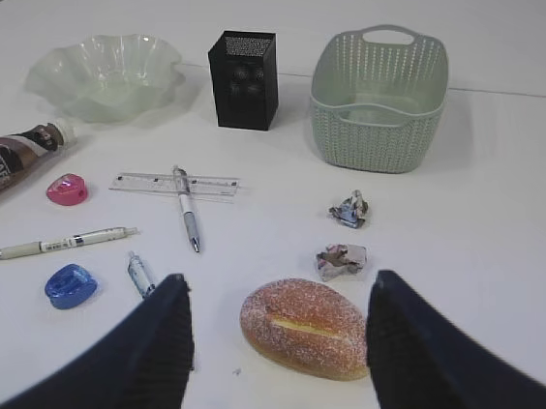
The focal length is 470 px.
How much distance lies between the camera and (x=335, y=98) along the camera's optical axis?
67.2 cm

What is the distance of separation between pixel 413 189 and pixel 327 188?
98 mm

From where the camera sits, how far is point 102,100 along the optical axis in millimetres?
725

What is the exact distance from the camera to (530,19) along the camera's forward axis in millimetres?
845

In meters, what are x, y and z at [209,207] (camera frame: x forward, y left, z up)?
(0.536, 0.071, -0.003)

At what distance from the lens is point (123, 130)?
663mm

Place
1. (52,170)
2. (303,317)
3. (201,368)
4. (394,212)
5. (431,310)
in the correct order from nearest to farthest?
1. (431,310)
2. (303,317)
3. (201,368)
4. (394,212)
5. (52,170)

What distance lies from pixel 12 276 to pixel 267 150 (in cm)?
31.5

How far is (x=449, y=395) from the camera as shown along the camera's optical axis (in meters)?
0.071

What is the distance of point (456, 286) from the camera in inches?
17.31

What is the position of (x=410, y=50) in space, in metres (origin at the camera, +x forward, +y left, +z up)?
(0.641, -0.189, 0.210)

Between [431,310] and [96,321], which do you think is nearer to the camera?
[431,310]

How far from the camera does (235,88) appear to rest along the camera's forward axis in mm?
610

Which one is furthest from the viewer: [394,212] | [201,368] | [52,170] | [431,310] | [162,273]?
[52,170]

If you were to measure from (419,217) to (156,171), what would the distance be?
1.040 ft

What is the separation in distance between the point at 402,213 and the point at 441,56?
23.4cm

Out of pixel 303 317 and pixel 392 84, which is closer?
pixel 303 317

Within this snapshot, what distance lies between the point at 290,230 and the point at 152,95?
33.0 cm

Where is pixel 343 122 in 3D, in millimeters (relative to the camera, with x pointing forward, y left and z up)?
(515, -77, 90)

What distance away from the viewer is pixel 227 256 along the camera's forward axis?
481 millimetres

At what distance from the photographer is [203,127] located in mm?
657

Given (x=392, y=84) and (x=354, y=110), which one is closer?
(x=354, y=110)

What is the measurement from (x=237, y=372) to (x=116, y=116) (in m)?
0.426
